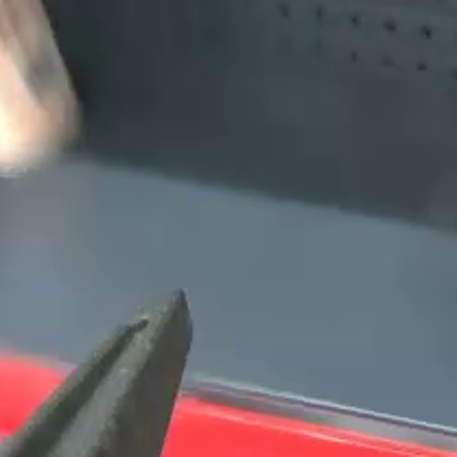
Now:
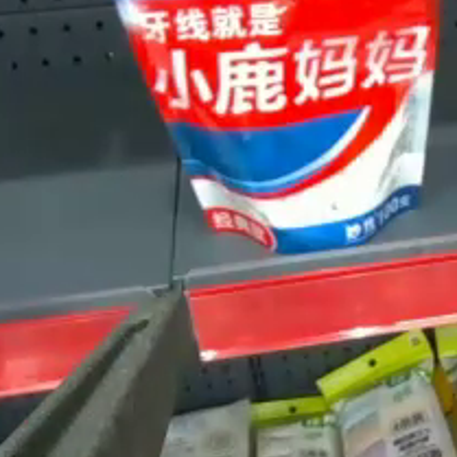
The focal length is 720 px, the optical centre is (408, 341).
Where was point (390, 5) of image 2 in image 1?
out of view
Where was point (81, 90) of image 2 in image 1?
[417, 119]
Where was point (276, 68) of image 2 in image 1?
out of view
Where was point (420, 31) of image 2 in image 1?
out of view
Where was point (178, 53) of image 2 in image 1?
out of view
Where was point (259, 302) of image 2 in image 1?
out of view
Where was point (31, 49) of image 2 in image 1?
[376, 54]
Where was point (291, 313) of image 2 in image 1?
out of view
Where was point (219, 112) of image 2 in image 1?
out of view
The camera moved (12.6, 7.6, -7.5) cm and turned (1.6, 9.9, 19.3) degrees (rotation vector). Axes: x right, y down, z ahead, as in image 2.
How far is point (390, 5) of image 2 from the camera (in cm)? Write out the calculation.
Same point in image 1: out of view, so can't triangulate
Estimated depth ~ 32.1 cm
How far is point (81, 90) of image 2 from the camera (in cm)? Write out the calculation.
Same point in image 1: (417, 119)
Lens distortion: small
Corrected for the turn = (417, 119) rotated by (-1.6, -9.9, -19.3) degrees = (222, 167)
Parallax in x = 222 - 81 = 141 px
Pixels from centre = 222 - 408 = -186 px
Depth = (focal length * move right - pixels from centre * move ahead) / parallax = (720 * 12.6 - (-186) * (-7.5)) / 141 = (9072 - 1395) / 141 = 7677 / 141 = 54.4 cm
